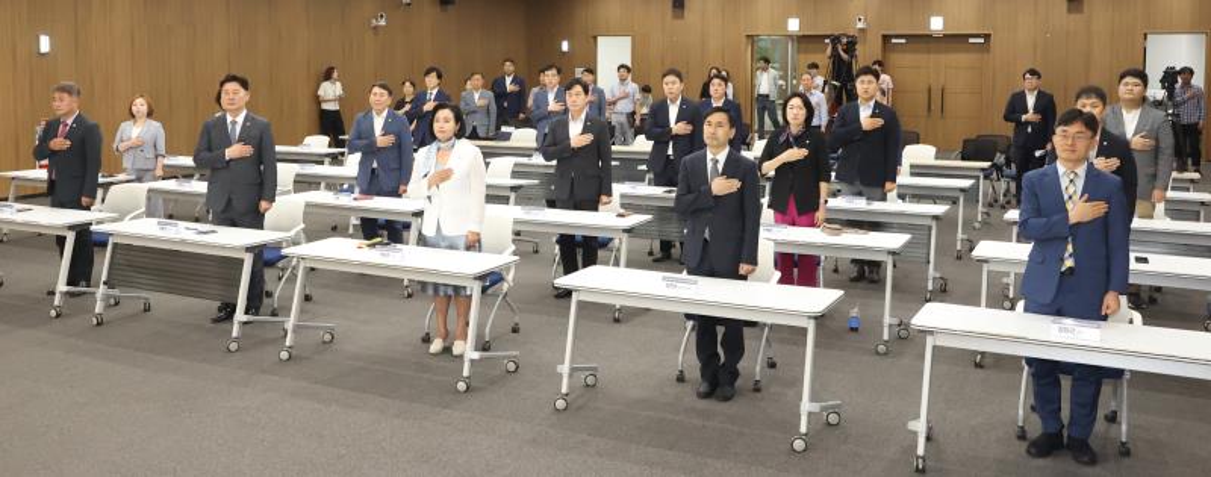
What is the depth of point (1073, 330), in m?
4.047
